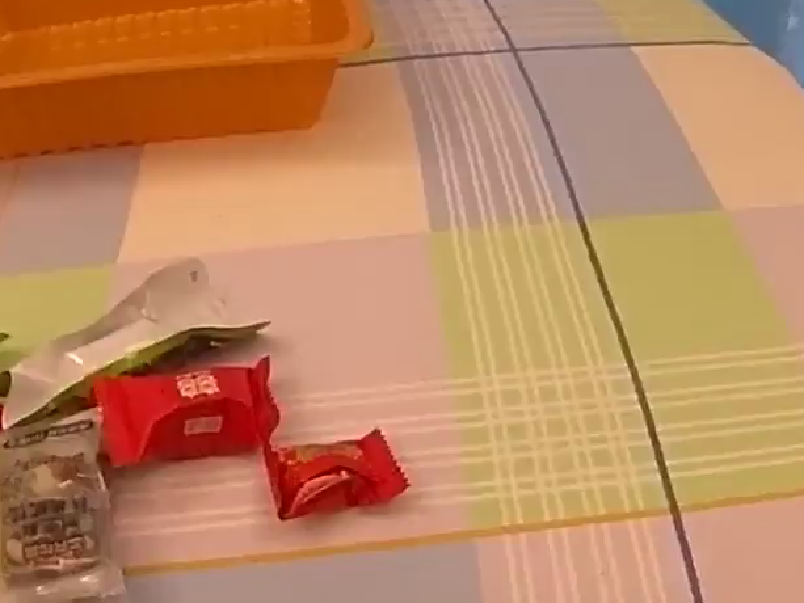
> Which sits further from the lens, the orange tray or the small red candy at (209, 410)?
The orange tray
> What's the real length of the small red candy at (209, 410), longest dimension?
Around 2.5in
> Can I get the width of the small red candy at (209, 410)?
Around 1.2in
